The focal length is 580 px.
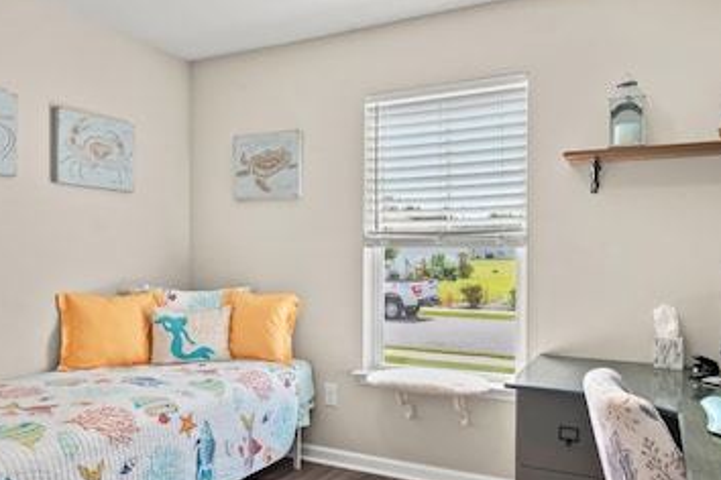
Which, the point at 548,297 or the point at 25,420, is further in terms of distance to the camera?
the point at 548,297

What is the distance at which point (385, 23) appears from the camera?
132 inches

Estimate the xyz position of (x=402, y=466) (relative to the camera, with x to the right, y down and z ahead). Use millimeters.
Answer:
(235, 1286, 3230)

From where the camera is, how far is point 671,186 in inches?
104

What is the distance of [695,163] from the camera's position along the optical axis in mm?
2583

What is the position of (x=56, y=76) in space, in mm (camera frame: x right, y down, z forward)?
(-1655, -887, 3157)

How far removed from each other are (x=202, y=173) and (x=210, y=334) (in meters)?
1.24

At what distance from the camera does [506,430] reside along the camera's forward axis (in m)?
2.98

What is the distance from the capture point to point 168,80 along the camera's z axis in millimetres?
3870

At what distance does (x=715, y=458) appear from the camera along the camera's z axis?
1436 millimetres

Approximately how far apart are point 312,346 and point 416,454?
0.88m

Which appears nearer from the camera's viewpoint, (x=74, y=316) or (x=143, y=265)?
(x=74, y=316)

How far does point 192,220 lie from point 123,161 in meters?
0.67

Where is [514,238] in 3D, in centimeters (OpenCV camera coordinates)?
(79, 0, 298)

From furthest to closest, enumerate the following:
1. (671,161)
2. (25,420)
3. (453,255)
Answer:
(453,255) > (671,161) > (25,420)

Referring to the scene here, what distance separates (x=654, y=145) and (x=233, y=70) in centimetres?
261

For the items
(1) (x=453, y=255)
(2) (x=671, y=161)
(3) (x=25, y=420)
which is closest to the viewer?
(3) (x=25, y=420)

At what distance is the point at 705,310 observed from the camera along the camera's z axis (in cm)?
255

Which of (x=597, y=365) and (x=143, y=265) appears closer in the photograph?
(x=597, y=365)

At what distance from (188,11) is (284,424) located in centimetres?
233

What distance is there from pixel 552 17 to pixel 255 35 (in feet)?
5.65

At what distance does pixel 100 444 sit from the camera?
2.16 meters

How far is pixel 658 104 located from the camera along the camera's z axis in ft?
8.73
